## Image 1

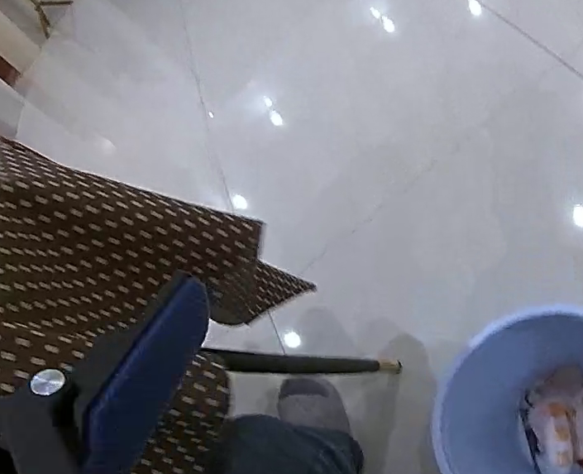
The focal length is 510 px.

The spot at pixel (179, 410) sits 295 millimeters from the camera.
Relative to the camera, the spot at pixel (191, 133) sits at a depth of 1620 millimeters.
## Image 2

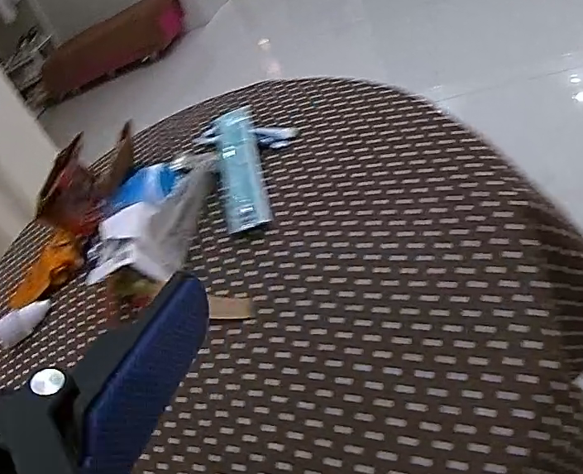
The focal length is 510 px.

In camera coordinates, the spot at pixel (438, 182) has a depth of 303 millimeters.
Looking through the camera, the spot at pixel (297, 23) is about 2564 millimeters away.
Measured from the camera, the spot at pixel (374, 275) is 279 millimeters away.
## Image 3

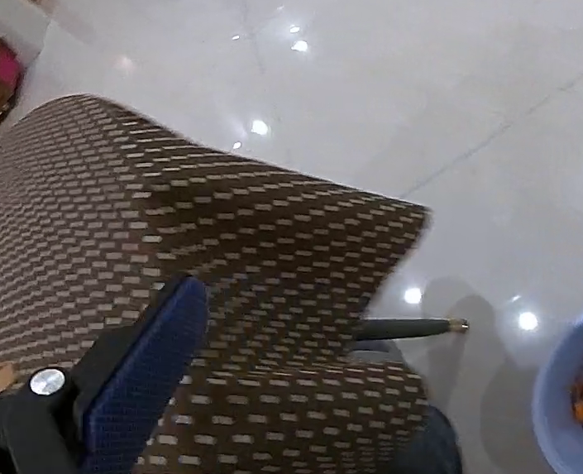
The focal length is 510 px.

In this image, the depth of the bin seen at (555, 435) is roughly 527 millimeters.
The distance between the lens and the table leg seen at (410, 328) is 806 millimeters.
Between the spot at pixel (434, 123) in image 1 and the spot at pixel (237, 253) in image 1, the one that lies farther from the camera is the spot at pixel (434, 123) in image 1.
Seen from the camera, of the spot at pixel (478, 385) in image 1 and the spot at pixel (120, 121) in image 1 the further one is the spot at pixel (120, 121) in image 1.
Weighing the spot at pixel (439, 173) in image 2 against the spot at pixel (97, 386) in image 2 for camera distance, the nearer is the spot at pixel (97, 386) in image 2.
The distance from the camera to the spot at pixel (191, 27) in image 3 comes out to 1808 millimeters.
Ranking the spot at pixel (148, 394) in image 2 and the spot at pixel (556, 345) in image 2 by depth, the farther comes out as the spot at pixel (556, 345) in image 2.
